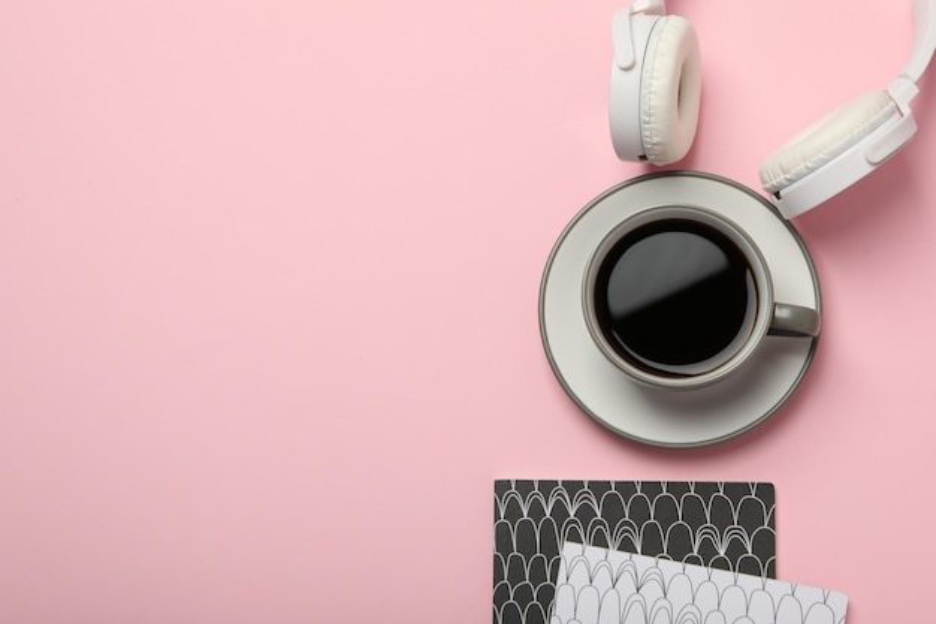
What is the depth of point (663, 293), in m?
0.786
